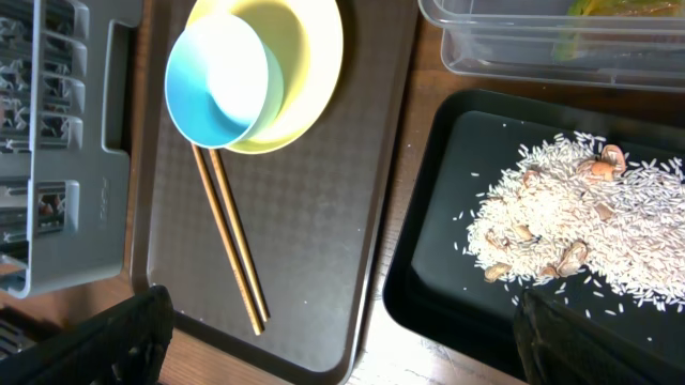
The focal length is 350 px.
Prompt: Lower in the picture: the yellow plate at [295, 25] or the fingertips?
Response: The fingertips are lower in the picture.

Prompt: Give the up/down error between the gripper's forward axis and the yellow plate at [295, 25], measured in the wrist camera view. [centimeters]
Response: Target offset 7.8 centimetres up.

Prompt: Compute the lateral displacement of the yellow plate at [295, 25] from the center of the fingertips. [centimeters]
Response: 4.3 centimetres left, roughly.

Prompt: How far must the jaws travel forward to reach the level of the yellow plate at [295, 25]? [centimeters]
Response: 29.0 centimetres in the pointing direction.

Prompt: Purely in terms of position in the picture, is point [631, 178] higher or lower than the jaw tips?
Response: Point [631, 178] is higher in the picture.

